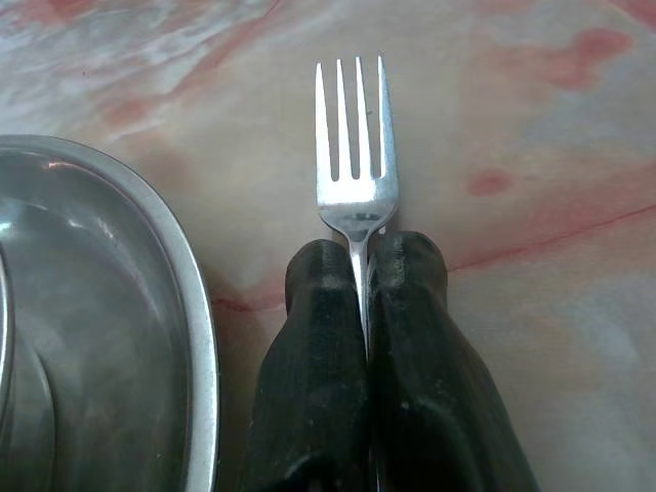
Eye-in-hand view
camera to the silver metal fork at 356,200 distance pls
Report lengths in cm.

Roughly 12.2 centimetres.

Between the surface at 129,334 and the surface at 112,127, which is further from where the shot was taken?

The surface at 112,127.

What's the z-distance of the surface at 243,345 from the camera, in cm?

Roughly 11.1 centimetres.

